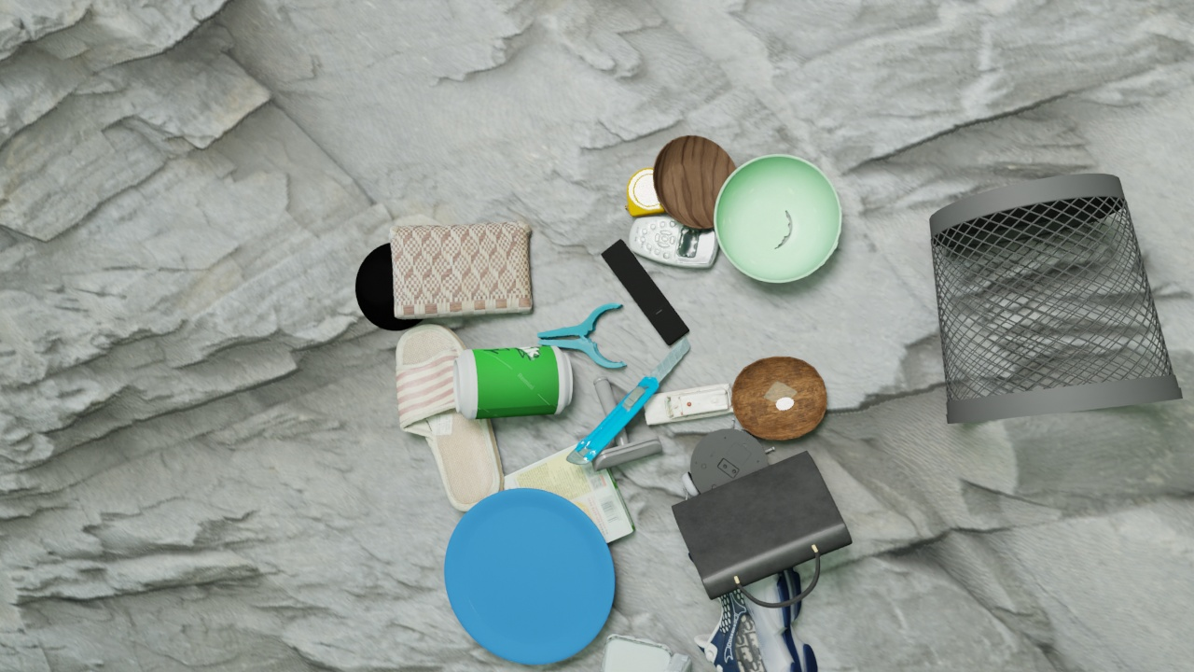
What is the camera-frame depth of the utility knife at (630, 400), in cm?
106.4
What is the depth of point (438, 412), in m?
1.10
